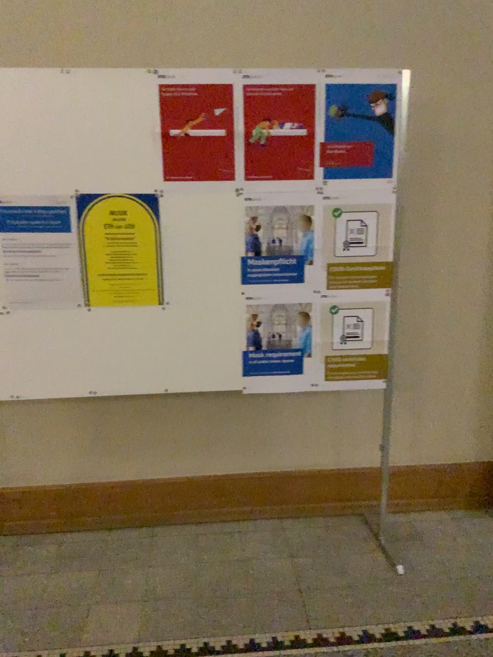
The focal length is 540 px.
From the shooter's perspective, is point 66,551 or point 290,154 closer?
point 290,154

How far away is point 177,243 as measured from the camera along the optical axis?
2043 millimetres

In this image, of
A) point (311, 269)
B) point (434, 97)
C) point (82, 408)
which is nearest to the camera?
point (311, 269)

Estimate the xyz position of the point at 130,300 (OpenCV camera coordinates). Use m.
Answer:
(-0.44, -0.08, 2.07)

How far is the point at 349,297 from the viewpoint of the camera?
214 cm

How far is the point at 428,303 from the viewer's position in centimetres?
247

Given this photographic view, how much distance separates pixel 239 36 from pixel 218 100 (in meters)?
0.43

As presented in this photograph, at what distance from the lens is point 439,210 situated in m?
2.38

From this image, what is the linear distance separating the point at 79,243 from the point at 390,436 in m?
1.66

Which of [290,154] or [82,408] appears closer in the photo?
[290,154]

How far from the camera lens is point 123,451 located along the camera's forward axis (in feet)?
8.20

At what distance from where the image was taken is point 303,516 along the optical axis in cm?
258

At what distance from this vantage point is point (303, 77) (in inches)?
76.7

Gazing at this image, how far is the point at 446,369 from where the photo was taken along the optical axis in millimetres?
2551

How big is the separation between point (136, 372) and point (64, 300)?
0.39 metres

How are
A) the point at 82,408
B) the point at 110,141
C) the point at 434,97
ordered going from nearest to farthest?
the point at 110,141, the point at 434,97, the point at 82,408

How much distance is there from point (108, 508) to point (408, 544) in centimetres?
136

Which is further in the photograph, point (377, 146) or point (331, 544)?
point (331, 544)

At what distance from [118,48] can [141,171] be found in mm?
558

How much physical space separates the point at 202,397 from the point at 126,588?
827 millimetres

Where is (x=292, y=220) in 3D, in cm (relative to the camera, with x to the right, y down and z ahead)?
(18, -38, 206)

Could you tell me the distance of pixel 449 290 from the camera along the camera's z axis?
2.46m

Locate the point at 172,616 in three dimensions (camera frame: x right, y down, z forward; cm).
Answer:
(-27, 107, 198)
